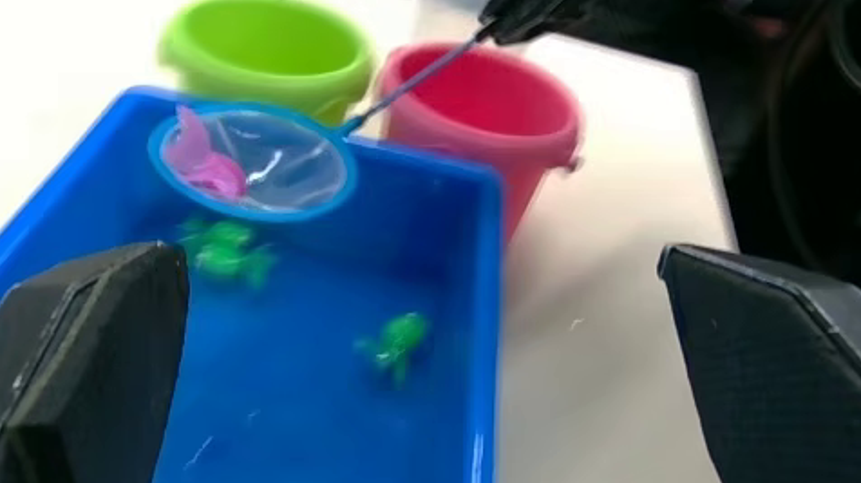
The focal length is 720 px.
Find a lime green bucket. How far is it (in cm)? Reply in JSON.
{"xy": [286, 51], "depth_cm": 41.8}
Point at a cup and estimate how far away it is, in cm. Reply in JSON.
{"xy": [491, 109], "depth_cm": 41.1}
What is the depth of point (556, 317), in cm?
39.2
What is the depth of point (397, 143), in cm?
33.6
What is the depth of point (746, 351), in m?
0.079
